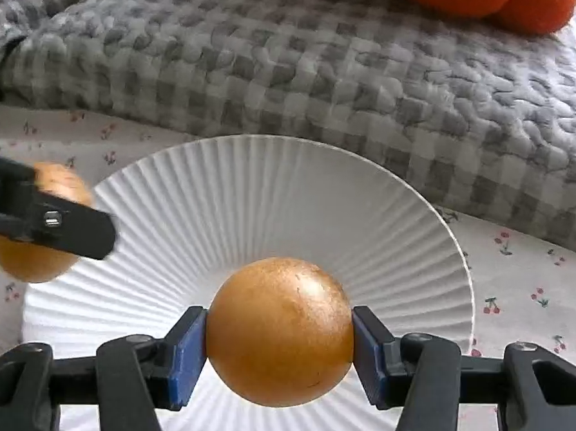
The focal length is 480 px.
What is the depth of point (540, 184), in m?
0.281
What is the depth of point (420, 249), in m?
0.237
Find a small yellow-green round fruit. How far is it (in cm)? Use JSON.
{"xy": [279, 327], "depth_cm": 12.4}
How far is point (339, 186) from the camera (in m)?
0.274
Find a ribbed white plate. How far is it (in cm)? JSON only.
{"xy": [201, 208], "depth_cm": 27.6}
